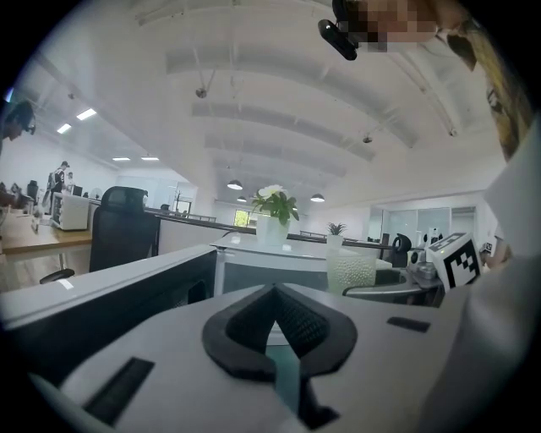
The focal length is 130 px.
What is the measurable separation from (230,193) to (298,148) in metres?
3.603

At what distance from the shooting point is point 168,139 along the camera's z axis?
242.8 centimetres

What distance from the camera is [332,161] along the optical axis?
3.742 meters

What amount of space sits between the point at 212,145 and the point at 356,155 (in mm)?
4540

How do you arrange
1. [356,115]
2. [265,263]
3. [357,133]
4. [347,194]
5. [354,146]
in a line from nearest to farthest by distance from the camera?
[265,263] < [356,115] < [357,133] < [354,146] < [347,194]

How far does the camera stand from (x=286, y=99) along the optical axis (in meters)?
2.089

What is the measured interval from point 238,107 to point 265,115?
0.654 m

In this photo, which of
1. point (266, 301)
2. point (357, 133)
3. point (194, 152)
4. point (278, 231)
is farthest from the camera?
point (194, 152)

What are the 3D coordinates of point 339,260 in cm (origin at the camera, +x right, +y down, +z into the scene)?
(9.2, 5.9, 15.9)

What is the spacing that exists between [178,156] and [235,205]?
308.2 cm

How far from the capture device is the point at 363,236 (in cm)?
376.1

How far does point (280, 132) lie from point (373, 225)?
4437 millimetres

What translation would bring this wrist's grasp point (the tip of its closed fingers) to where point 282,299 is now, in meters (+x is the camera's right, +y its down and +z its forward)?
(0.000, 0.013, -0.018)

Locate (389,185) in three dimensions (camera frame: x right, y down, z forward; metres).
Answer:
(3.390, -0.924, 2.863)

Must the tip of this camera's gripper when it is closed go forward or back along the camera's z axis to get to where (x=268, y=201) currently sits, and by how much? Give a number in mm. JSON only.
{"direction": "forward", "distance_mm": 178}

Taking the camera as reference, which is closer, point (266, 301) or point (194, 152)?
point (266, 301)

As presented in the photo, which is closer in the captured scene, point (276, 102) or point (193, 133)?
point (276, 102)

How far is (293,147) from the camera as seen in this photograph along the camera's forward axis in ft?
11.598

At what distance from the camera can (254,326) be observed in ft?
0.228

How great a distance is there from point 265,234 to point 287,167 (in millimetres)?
4557

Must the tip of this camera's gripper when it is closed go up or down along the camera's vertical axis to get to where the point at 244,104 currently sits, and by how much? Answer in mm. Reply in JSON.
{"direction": "up", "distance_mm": 2648}

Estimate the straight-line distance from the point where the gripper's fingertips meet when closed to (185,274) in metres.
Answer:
0.105

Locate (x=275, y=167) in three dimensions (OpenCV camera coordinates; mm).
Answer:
(139, -1836, 4441)

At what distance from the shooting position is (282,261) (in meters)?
0.235

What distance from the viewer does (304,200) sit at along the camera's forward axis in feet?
19.812

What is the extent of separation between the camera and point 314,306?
63 millimetres

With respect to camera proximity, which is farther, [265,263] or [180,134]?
[180,134]
